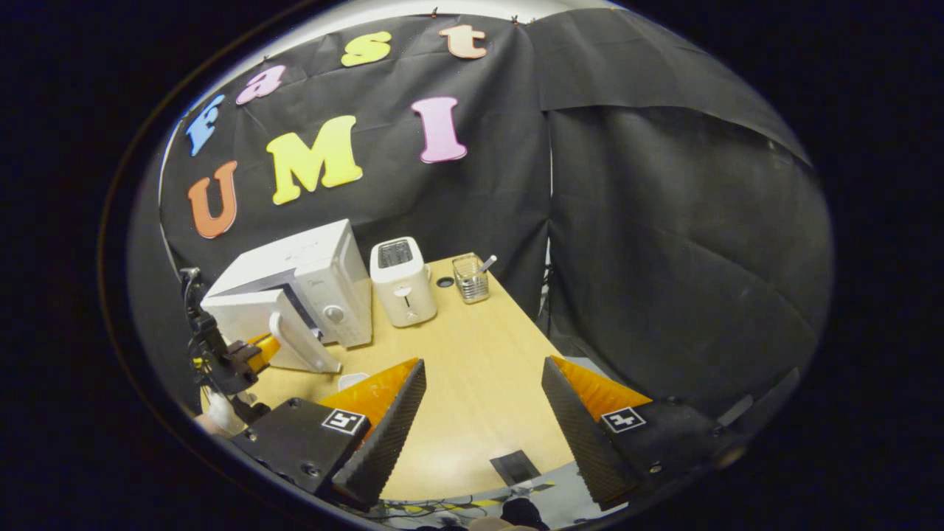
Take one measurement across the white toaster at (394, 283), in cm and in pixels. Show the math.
True size: about 12.9 cm
Opposite edges: (375, 290), (430, 273)
Size in pixels = sqrt((430 - 375)^2 + (290 - 273)^2) = 58 px
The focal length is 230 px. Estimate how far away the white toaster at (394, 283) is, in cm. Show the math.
Depth = focal length * true size / size in pixels = 230 * 12.9 / 58 = 51.2 cm
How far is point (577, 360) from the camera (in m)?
1.091
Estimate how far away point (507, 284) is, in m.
1.100
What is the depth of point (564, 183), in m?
0.807
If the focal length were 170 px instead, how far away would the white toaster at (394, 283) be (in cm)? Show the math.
Depth = focal length * true size / size in pixels = 170 * 12.9 / 58 = 37.8 cm
